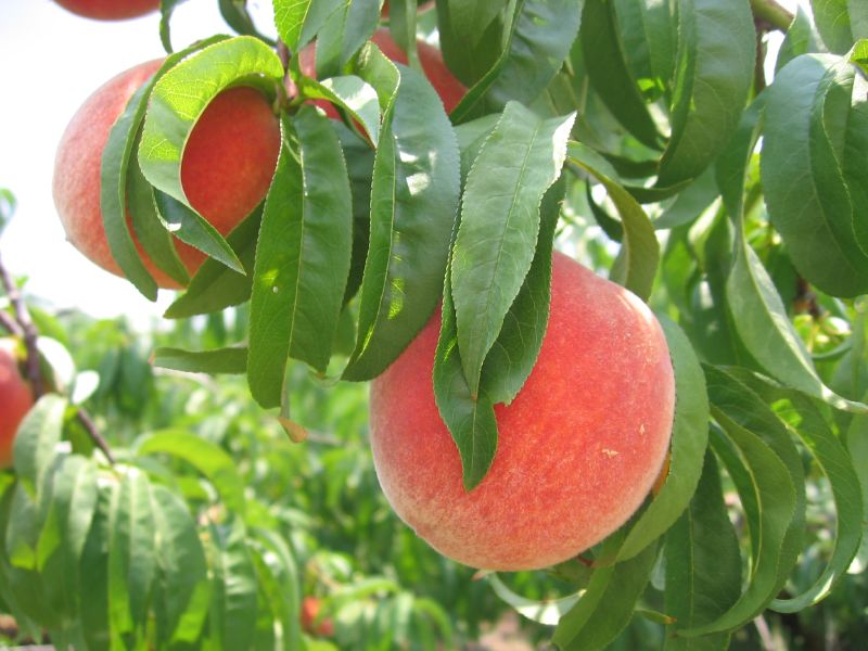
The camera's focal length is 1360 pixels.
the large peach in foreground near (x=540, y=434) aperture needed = 83 mm
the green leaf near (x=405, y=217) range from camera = 338 mm
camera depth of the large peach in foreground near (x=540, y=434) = 351 mm
